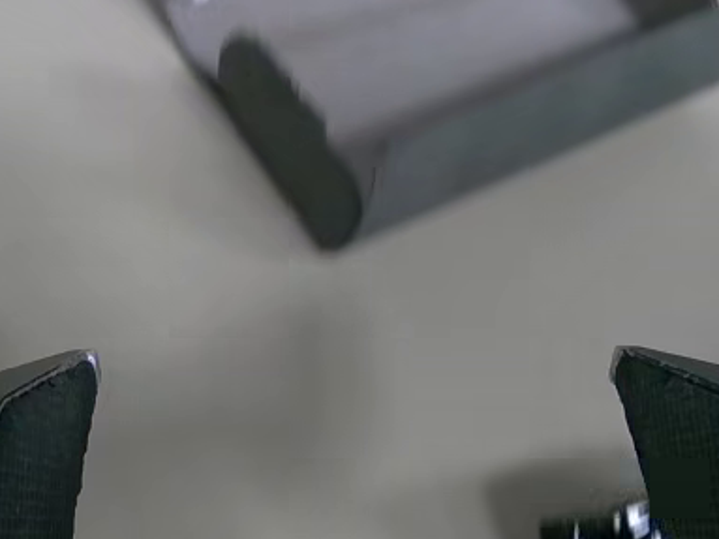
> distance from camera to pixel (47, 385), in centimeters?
Approx. 8.1 cm
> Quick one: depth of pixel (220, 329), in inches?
Approx. 6.2 in
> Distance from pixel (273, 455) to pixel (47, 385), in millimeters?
Approx. 70 mm
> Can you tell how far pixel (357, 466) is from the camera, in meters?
Approx. 0.149 m
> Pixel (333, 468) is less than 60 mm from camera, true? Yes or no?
No
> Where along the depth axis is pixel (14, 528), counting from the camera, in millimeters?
Approx. 68 mm
